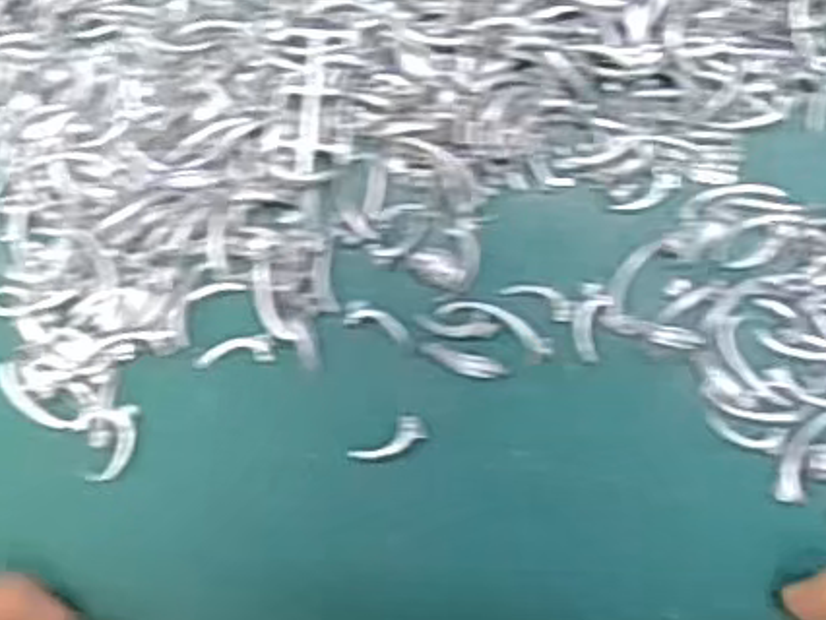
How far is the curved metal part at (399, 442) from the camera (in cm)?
30.9
